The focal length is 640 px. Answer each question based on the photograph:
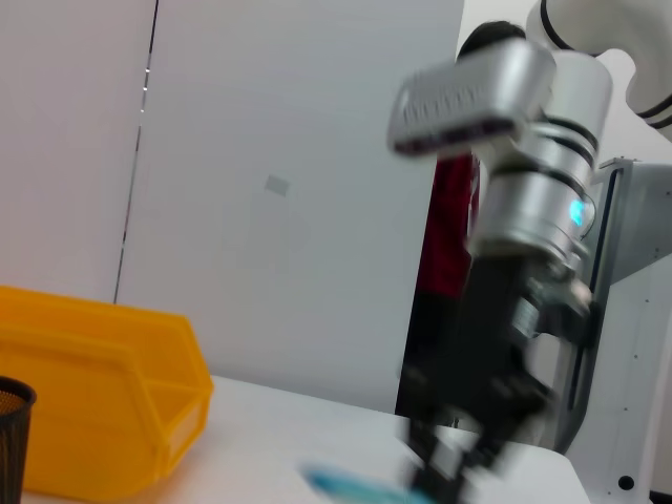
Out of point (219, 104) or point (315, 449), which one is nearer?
point (315, 449)

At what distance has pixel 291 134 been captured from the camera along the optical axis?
2.753 ft

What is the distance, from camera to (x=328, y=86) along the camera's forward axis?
832 mm

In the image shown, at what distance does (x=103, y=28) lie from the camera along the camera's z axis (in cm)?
74.2

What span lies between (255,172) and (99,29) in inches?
9.72

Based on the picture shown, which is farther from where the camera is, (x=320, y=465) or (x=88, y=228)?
(x=88, y=228)

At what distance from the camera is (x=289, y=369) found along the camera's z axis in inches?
33.28

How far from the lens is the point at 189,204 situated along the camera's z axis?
0.855m

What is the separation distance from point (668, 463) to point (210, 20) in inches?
107.24

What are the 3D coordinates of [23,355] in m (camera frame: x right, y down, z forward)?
(-0.210, 0.069, 0.444)

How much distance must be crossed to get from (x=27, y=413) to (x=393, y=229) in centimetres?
55.2

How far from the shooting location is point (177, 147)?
85.4cm

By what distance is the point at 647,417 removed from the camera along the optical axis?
7.355 ft

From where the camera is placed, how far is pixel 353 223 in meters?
0.835

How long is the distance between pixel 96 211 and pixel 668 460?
2.736 metres

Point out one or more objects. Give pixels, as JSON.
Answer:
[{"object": "blurred blue scissors", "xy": [345, 484]}]

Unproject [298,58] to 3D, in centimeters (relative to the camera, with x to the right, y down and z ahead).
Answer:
(-4.0, -25.5, 83.5)
